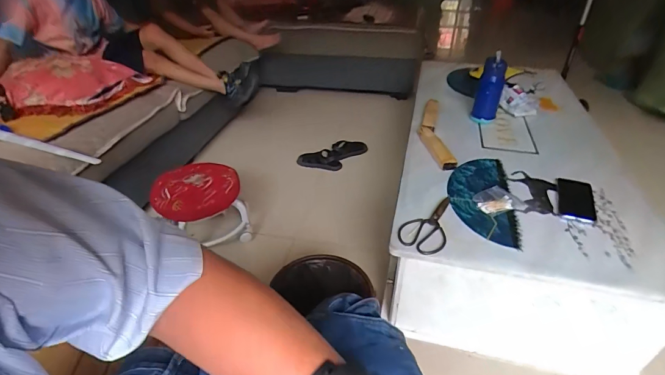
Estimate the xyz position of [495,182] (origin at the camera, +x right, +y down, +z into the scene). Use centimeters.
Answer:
(42.0, -1.2, 93.2)

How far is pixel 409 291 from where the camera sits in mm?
842

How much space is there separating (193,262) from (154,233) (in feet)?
0.133

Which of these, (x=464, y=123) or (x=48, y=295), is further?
(x=464, y=123)

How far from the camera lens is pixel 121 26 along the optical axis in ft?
5.429

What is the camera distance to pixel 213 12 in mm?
1886

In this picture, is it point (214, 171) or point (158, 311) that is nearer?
point (158, 311)

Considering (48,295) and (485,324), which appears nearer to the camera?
(48,295)

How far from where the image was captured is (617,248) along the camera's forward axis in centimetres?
75.2

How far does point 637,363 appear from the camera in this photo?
0.791 metres

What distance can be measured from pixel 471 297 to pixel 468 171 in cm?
34.2

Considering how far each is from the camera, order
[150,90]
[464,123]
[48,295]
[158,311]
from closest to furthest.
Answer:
[48,295]
[158,311]
[464,123]
[150,90]

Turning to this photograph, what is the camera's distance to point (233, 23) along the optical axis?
196.0 centimetres

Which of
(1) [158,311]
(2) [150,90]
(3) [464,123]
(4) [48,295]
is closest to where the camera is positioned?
(4) [48,295]

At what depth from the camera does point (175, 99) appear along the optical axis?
1.505 meters

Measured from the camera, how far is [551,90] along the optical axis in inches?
59.62

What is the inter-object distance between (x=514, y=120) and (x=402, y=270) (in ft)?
2.516

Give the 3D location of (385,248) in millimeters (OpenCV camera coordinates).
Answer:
(186, 216, 1271)

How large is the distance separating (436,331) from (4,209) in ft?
2.948

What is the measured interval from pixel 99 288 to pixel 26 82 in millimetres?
1385

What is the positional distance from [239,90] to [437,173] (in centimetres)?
89.8

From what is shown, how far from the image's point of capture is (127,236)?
0.913 feet

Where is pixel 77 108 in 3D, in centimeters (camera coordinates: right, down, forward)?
(-83.6, -25.9, 118.3)
